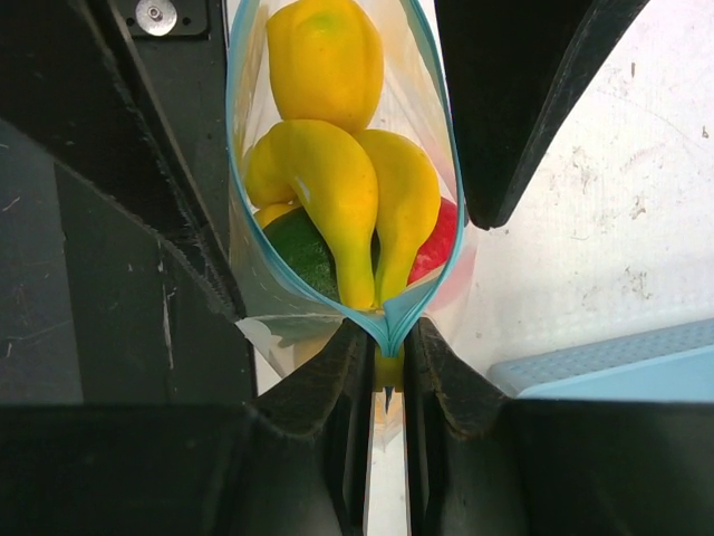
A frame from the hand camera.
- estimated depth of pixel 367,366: 4.8 inches.
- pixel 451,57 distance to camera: 4.9 inches.
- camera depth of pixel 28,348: 15.7 inches.
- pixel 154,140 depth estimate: 2.9 inches.
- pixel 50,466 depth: 1.3 inches.
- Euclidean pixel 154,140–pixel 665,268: 18.8 inches.
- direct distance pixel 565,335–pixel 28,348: 17.6 inches.
